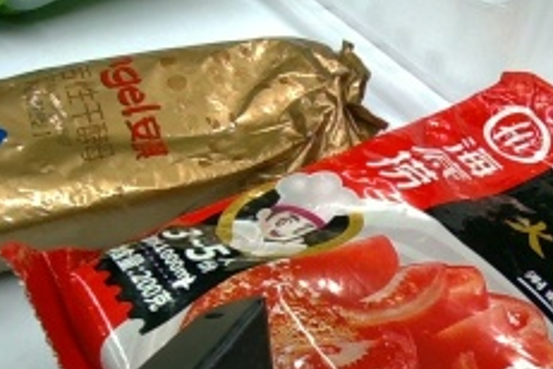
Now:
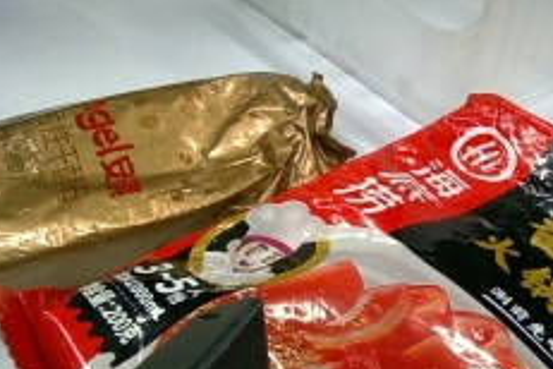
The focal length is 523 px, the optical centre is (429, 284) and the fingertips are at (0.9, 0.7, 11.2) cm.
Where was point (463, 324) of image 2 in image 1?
[498, 307]
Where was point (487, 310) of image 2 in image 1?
[522, 293]
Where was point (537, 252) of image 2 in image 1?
out of view
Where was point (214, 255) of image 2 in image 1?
[243, 223]
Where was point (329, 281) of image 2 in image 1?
[363, 256]
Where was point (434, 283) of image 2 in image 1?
[470, 264]
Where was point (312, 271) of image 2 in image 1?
[346, 245]
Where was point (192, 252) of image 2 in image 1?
[221, 219]
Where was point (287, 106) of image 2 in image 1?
[318, 73]
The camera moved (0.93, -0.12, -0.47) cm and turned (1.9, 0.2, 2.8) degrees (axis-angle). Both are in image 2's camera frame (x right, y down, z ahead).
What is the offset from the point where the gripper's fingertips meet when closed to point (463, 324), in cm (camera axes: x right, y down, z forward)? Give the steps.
In image 1: (498, 307)
Lens distortion: small
With the camera's turn undone = (498, 307) rotated by (-1.9, -0.2, -2.8) degrees = (498, 321)
Shift in x = 498 - 463 = 35 px
Pixels from centre = 498 - 429 = 69 px
Depth = (focal length * move right - pixels from centre * move ahead) / shift = (523 * 0.93 - 69 * (-0.47)) / 35 = (486.39 - (-32.43)) / 35 = 518.82 / 35 = 14.8 cm
Right of the camera = (x - centre x) * depth / focal length = (463 - 429) * 14.8 / 523 = 1.0 cm
Down from the camera = (y - centre y) * depth / focal length = (324 - 284) * 14.8 / 523 = 1.1 cm
Offset = (right, down, depth) - fingertips = (1.0, 1.1, 14.8) - (0.9, 0.7, 11.2) = (0.1, 0.4, 3.6) cm
Is that point where the fingertips would close? no
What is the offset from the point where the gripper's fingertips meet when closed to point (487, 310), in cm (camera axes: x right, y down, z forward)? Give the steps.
In image 1: (522, 293)
Lens distortion: small
With the camera's turn undone = (522, 293) rotated by (-1.9, -0.2, -2.8) degrees = (521, 306)
Shift in x = 521 - 487 = 34 px
Pixels from centre = 521 - 429 = 92 px
Depth = (focal length * move right - pixels from centre * move ahead) / shift = (523 * 0.93 - 92 * (-0.47)) / 34 = (486.39 - (-43.24)) / 34 = 529.63 / 34 = 15.6 cm
Right of the camera = (x - centre x) * depth / focal length = (487 - 429) * 15.6 / 523 = 1.7 cm
Down from the camera = (y - centre y) * depth / focal length = (310 - 284) * 15.6 / 523 = 0.8 cm
Offset = (right, down, depth) - fingertips = (1.7, 0.8, 15.6) - (0.9, 0.7, 11.2) = (0.8, 0.1, 4.4) cm
Is that point where the fingertips would close? no
